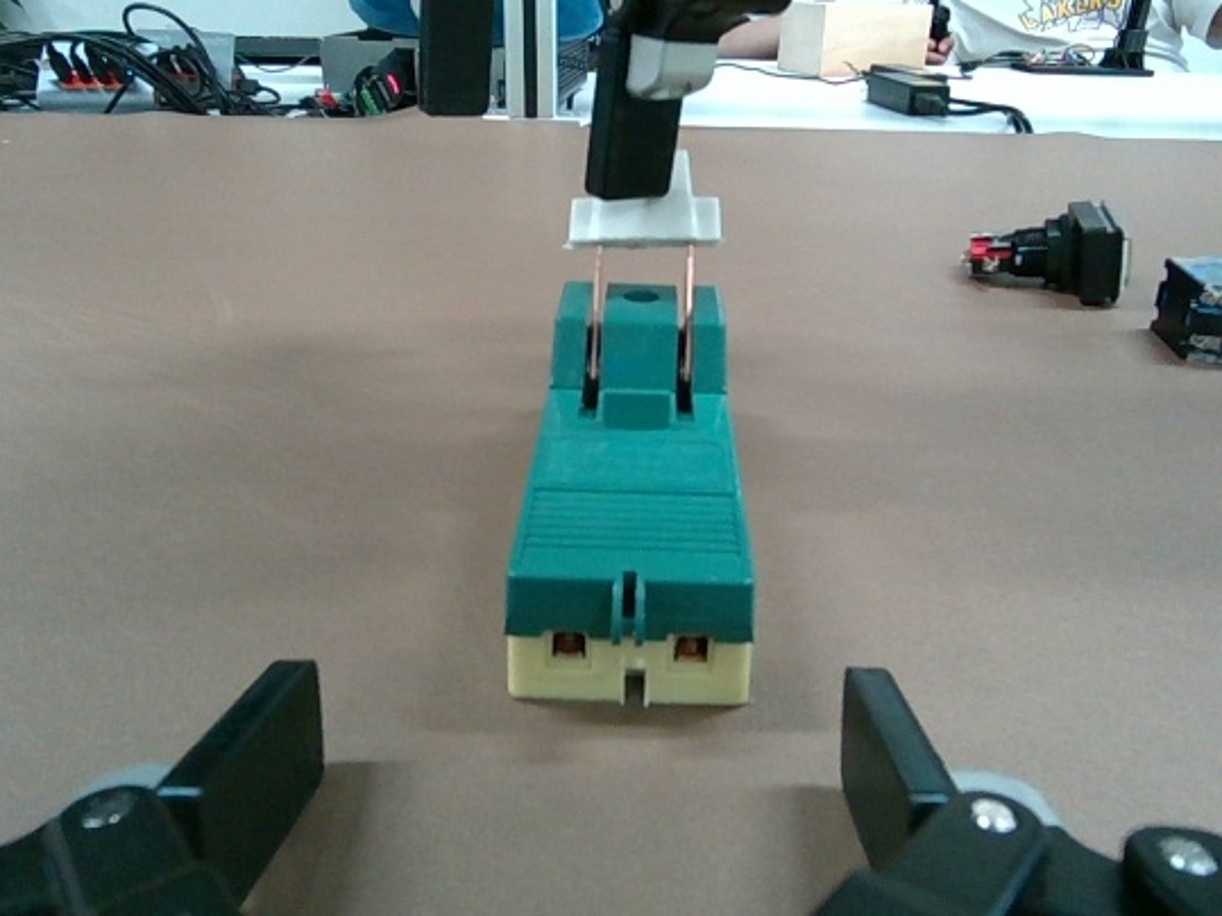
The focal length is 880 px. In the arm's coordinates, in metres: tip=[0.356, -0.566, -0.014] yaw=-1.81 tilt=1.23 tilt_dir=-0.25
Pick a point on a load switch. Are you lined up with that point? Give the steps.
Load switch: at (629, 509)
Where the gripper would land if lowered straight down: (584, 713)
Gap right in the picture ~ 0.008 m
Gap up in the picture ~ 0.018 m
Picture right, in the arm's axes = (cos(yaw), sin(yaw)) = (cos(-1.81), sin(-1.81)) = (-0.237, -0.972)
Picture up, in the arm's axes = (-sin(yaw), cos(yaw)) = (0.972, -0.237)
Move = gap right * picture right + gap up * picture up = 0.008 * (-0.237, -0.972) + 0.018 * (0.972, -0.237) = (0.016, -0.012) m
Goal = tip + move = (0.356, -0.566) + (0.016, -0.012) = (0.372, -0.578) m
Length of the move = sqrt(0.016**2 + (-0.012)**2) = 0.02000 m
Lined up (within 0.02 m)? 0.02000 >= 0.02, so no
